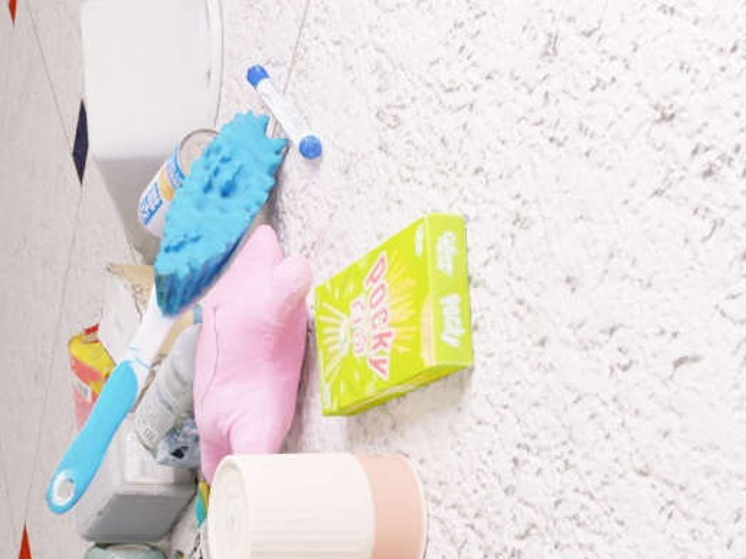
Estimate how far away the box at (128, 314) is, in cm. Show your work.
Endpoints: (113, 263), (114, 363)
Physical span ≈ 9.4 cm
Span in the image = sqrt((114 - 113)^2 + (363 - 263)^2) = 100 px
Focal length ≈ 1320 px
Distance = focal length * physical span / span in the image = 1320 * 9.4 / 100 = 124.1 cm
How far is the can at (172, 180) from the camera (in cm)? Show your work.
Endpoints: (205, 128), (148, 234)
Physical span ≈ 10.1 cm
Span in the image = sqrt((205 - 148)^2 + (234 - 128)^2) = 120 px
Distance = focal length * physical span / span in the image = 1320 * 10.1 / 120 = 111.1 cm
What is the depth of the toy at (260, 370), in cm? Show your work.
Endpoints: (265, 224), (239, 455)
Physical span ≈ 16.5 cm
Span in the image = sqrt((265 - 239)^2 + (455 - 224)^2) = 232 px
Distance = focal length * physical span / span in the image = 1320 * 16.5 / 232 = 93.9 cm
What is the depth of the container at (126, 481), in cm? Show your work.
Endpoints: (152, 454), (86, 542)
Physical span ≈ 10.0 cm
Span in the image = sqrt((152 - 86)^2 + (542 - 454)^2) = 110 px
Distance = focal length * physical span / span in the image = 1320 * 10.0 / 110 = 120.0 cm
